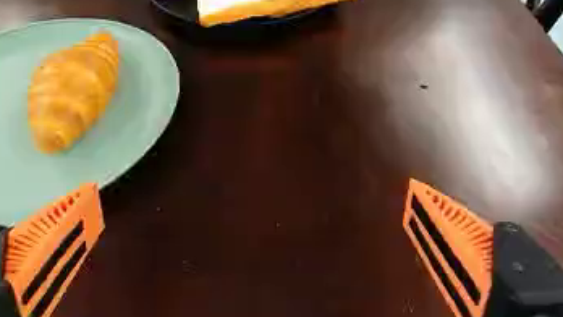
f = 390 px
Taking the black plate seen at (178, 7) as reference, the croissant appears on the left side in the photo.
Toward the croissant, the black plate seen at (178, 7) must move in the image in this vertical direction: down.
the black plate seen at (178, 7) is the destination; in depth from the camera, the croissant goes farther
